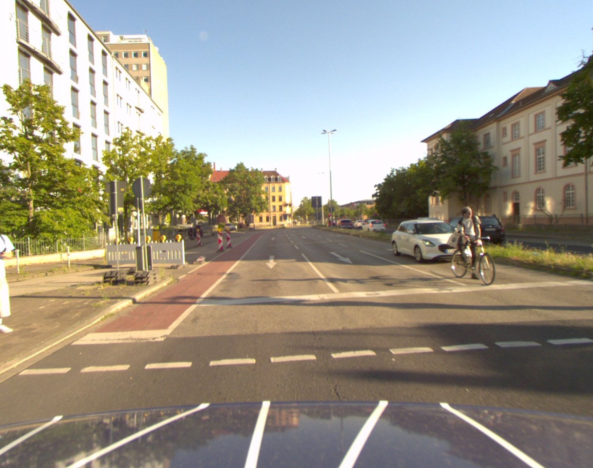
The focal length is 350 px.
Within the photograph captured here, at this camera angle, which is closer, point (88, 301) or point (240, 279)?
point (88, 301)

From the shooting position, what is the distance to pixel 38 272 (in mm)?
13595

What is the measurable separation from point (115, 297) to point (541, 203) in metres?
41.4

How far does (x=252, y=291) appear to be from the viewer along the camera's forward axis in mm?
8881

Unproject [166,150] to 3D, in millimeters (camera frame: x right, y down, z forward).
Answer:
(-11457, -7195, 28932)

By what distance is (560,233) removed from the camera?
27.6m

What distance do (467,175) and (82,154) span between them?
44.4 m

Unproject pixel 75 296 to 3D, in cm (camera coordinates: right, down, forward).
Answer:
(-561, 159, 826)

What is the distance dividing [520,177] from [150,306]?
43205mm

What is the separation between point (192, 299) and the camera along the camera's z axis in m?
8.04

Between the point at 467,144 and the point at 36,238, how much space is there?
44.0m

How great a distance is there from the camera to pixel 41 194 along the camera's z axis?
15748 millimetres

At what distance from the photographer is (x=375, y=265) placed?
12818 millimetres

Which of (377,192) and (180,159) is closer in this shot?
(180,159)

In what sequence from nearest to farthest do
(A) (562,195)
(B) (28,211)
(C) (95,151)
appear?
1. (B) (28,211)
2. (C) (95,151)
3. (A) (562,195)

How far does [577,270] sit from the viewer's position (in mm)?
9204

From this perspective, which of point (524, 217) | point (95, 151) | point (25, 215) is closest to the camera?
point (25, 215)

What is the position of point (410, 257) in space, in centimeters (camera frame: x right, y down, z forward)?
(414, 87, 1338)

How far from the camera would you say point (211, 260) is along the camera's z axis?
57.3ft

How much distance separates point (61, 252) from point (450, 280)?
17.4m

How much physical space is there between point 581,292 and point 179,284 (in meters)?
9.69

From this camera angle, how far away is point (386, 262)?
44.7 ft

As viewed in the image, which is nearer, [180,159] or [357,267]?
[357,267]
